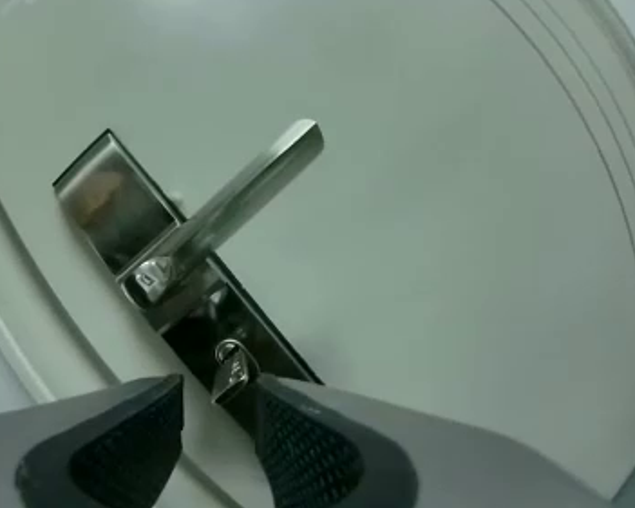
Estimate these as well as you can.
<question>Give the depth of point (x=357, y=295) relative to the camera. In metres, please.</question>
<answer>roughly 0.205 metres</answer>
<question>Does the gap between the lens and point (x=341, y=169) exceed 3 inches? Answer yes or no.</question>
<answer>yes</answer>
